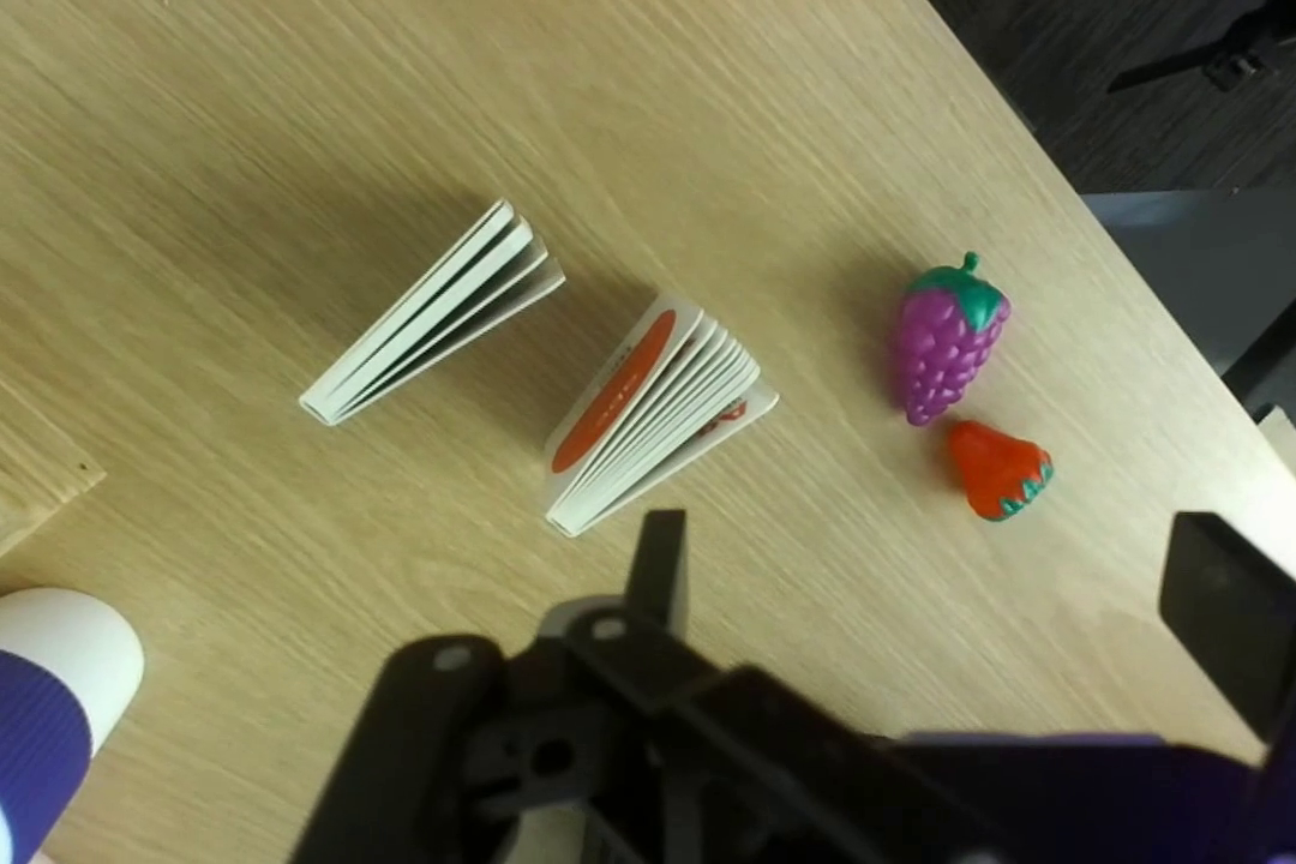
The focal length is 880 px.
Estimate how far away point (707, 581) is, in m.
0.437
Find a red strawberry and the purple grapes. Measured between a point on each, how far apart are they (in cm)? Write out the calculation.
Red strawberry: pixel (995, 468), depth ≈ 42.9 cm
Purple grapes: pixel (946, 346), depth ≈ 39.2 cm
Difference across the image ≈ 6.4 cm
Depth difference = 42.9 - 39.2 = 3.7 cm
Straight-line distance = √(difference across the image² + depth difference²) = √(6.4² + 3.7²) = 7.4 cm
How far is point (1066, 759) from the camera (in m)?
0.094
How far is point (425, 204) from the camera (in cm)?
36.3
